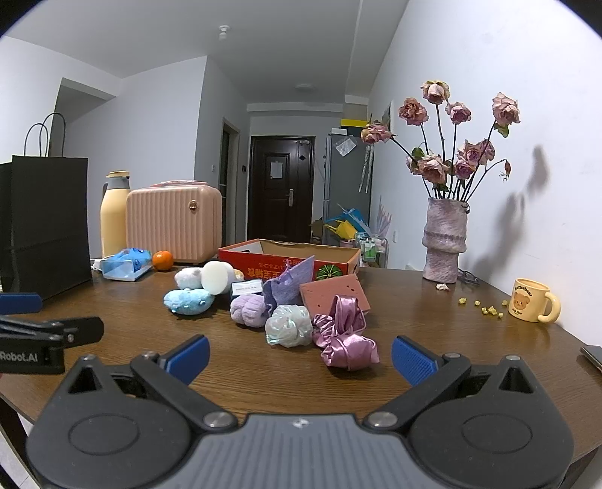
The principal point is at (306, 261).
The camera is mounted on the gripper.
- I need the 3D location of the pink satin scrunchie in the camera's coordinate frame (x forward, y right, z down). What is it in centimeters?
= (30.6, 5.0, 8.7)
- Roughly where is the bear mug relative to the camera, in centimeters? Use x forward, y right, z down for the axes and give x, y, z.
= (45.4, 49.1, 5.7)
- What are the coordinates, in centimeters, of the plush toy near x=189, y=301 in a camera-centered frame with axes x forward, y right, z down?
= (44.3, -18.9, 5.0)
